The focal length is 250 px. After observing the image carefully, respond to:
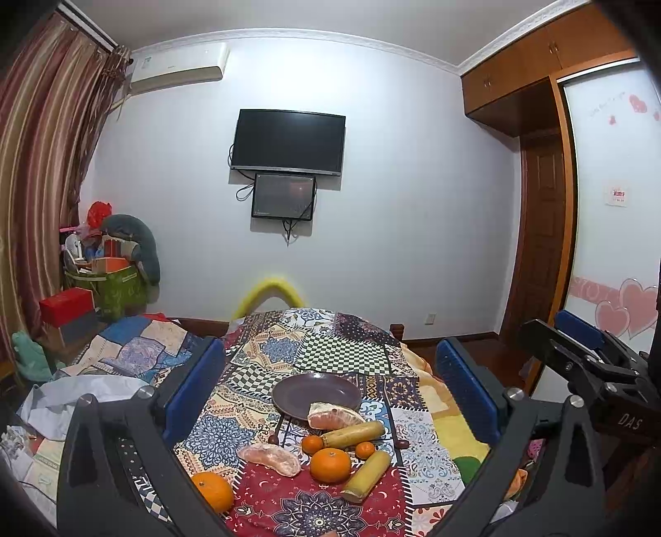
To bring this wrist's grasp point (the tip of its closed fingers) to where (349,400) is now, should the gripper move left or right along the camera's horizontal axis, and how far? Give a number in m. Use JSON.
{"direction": "right", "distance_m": 0.040}

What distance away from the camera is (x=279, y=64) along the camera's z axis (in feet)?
4.596

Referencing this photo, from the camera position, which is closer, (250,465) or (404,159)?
(250,465)

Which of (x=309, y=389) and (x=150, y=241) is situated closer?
(x=309, y=389)

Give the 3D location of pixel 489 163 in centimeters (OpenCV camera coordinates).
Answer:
(139.3, -90.3, 178.6)

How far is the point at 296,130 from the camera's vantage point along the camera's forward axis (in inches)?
57.82

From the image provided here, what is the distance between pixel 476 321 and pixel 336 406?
7.071 ft

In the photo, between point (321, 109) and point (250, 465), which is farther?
point (321, 109)

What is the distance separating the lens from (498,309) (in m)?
2.084

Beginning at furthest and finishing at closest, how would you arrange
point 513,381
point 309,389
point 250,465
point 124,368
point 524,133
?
point 524,133 > point 513,381 > point 124,368 > point 309,389 > point 250,465

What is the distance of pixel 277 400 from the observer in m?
0.461

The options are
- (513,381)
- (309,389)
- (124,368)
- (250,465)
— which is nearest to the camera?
(250,465)

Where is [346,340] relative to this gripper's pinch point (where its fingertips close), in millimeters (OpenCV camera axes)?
(52, 213, 692)

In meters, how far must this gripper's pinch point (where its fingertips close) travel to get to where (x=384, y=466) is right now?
0.322

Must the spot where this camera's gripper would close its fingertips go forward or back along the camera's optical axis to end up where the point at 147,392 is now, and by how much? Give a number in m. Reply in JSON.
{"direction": "back", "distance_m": 0.069}

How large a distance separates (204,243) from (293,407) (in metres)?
1.429

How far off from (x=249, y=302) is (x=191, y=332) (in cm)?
65.2

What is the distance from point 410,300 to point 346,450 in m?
1.644

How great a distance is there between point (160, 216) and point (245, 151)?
76.0 centimetres

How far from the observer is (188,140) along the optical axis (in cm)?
141.7

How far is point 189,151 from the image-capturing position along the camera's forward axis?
1.435 m

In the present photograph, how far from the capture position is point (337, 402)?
0.490 metres

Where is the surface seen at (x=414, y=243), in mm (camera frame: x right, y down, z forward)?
(613, -169, 1800)

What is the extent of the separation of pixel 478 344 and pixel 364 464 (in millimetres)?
2222

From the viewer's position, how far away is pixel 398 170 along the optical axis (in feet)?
5.523

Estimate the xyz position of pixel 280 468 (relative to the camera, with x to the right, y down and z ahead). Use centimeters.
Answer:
(-7.6, 30.4, 28.7)

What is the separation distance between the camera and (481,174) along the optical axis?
178.9 centimetres
